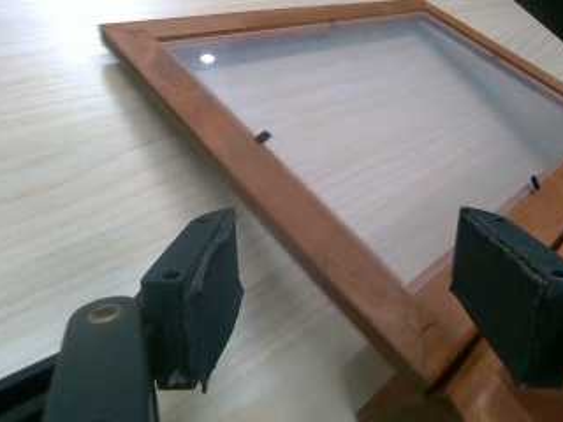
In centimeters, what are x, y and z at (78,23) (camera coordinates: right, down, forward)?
(-10.0, -9.2, 19.5)

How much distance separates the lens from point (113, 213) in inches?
5.82

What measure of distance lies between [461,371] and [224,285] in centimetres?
5.9

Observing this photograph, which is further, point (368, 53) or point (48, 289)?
point (368, 53)

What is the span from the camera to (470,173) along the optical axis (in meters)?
0.23

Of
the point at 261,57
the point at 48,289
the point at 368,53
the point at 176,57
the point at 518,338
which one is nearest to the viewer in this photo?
the point at 518,338

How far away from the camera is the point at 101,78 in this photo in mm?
181

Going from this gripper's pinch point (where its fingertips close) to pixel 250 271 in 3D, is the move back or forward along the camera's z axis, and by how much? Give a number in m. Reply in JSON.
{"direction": "forward", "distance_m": 0.039}

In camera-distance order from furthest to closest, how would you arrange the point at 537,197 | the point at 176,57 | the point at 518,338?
the point at 176,57 > the point at 537,197 > the point at 518,338

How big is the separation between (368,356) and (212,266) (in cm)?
9.5

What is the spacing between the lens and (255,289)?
14.8cm

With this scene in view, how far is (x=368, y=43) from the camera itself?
0.27m

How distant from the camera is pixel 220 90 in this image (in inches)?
7.85

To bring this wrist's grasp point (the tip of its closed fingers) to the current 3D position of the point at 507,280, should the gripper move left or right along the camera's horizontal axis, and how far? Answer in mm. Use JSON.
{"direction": "right", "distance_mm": 27}

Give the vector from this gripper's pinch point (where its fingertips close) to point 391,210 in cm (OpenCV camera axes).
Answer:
(3.8, -0.8, 8.0)

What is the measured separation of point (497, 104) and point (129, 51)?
0.26 metres

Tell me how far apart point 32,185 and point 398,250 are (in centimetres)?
15.2

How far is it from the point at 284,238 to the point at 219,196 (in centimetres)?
5.9

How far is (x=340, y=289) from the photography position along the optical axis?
100 mm

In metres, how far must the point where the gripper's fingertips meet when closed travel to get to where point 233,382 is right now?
0.06

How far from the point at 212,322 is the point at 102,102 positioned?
135mm

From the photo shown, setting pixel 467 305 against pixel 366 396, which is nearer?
pixel 467 305

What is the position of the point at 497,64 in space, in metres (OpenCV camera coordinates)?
(0.189, -0.129, 0.320)

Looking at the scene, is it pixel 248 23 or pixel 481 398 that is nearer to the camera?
pixel 481 398

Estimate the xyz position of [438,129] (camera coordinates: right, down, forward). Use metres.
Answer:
(0.104, -0.054, 0.244)

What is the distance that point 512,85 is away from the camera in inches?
12.28

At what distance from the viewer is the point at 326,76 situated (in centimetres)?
23.5
